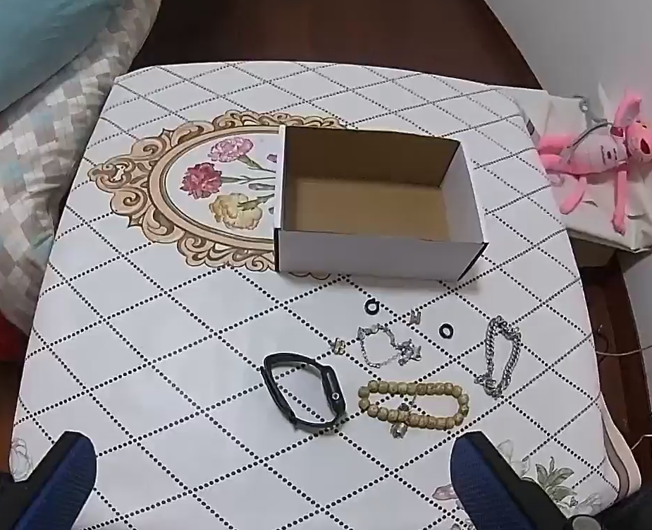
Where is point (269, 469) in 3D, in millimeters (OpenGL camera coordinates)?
(-42, -161, -312)

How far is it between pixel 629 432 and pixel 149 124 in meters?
1.130

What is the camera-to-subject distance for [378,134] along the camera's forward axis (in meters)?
0.399

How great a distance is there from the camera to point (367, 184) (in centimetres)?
45.2

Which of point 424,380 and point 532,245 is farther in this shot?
point 532,245

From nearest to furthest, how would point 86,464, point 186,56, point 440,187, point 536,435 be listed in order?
point 86,464, point 536,435, point 440,187, point 186,56

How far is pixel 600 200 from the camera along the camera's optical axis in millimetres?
844

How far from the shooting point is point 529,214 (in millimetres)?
462

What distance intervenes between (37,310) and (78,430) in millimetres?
130

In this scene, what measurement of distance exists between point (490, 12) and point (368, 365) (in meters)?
1.696

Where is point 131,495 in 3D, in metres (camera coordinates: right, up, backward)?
(-0.153, -0.184, -0.286)

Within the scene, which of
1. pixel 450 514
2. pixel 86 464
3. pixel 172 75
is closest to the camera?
pixel 86 464

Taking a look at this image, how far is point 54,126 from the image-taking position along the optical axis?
0.456 m

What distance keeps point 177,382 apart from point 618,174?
972 millimetres

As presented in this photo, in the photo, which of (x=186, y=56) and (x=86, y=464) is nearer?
(x=86, y=464)

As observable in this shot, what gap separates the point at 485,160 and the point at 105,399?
48.5cm

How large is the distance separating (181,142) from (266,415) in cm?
31.7

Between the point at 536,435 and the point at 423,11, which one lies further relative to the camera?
the point at 423,11

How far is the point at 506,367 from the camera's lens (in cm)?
37.0

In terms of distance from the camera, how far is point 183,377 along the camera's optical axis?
33.9 centimetres

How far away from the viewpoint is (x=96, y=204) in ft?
1.355

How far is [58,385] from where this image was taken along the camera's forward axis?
0.320 m

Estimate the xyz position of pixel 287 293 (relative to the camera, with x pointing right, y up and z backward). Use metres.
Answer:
(-0.034, -0.026, -0.386)
